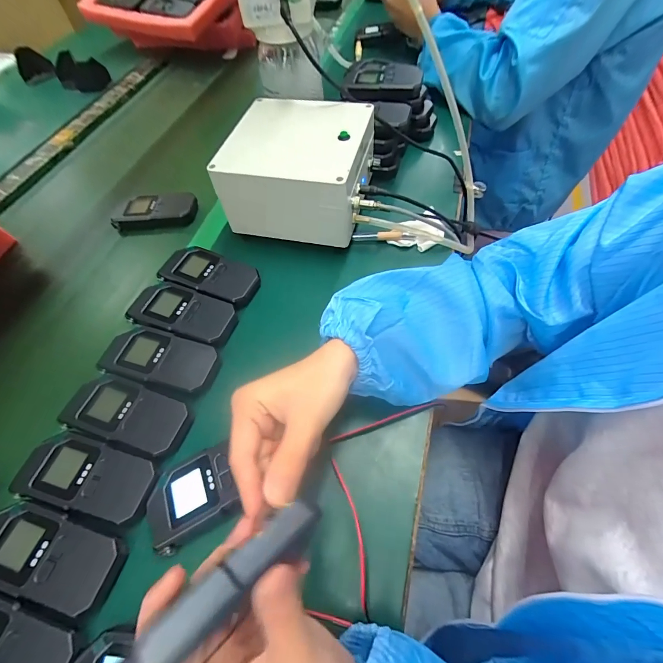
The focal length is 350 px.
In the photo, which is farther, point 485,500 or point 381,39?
point 381,39

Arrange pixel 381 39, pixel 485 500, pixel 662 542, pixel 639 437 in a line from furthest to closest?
1. pixel 381 39
2. pixel 485 500
3. pixel 639 437
4. pixel 662 542

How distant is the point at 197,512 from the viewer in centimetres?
27.8

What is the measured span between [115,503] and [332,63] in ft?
2.351

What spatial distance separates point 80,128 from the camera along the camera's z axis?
641 millimetres

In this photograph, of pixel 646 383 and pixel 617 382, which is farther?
pixel 617 382

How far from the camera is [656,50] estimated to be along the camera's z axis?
56.6cm

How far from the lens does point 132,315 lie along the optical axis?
0.387m

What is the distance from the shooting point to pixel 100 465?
12.06 inches

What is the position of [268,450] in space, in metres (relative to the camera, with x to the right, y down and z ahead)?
(-0.045, 0.085, 0.246)

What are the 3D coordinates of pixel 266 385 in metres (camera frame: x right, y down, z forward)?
(-0.047, 0.039, 0.248)

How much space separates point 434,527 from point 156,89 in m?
0.892

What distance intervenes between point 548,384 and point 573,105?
616mm

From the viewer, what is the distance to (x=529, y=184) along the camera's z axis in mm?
746

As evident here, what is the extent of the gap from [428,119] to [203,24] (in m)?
0.535

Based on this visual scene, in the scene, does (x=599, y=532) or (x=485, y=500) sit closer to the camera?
(x=599, y=532)

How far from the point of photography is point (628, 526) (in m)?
0.238

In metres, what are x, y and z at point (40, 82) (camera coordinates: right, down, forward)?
(-0.639, -0.548, 0.760)

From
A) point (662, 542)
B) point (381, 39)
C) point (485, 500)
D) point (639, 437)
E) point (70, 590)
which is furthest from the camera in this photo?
point (381, 39)

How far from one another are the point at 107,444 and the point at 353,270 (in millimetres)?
319

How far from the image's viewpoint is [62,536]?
278 mm

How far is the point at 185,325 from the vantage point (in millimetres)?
380

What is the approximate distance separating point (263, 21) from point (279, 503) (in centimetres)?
49.8
